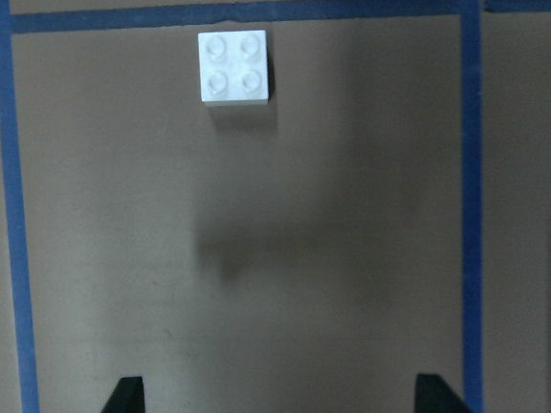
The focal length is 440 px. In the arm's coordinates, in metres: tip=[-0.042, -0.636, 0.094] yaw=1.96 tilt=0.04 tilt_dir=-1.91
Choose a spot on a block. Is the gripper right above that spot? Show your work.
Block: at (232, 61)
Going straight down, the gripper lands at: (276, 317)
Gap right in the image ≈ -0.019 m
Gap up in the image ≈ 0.129 m
Image right, in the arm's axes = (cos(yaw), sin(yaw)) = (cos(1.96), sin(1.96)) = (-0.379, 0.925)
Image up, in the arm's axes = (-sin(yaw), cos(yaw)) = (-0.925, -0.379)
Move = gap right × image right + gap up × image up = -0.019 × (-0.379, 0.925) + 0.129 × (-0.925, -0.379) = (-0.112, -0.066) m
Target = tip + move = (-0.042, -0.636) + (-0.112, -0.066) = (-0.154, -0.702) m
Length of the move = √((-0.112)² + (-0.066)²) = 0.130 m
Lined up (within 0.02 m)? 0.130 ≥ 0.02, so no
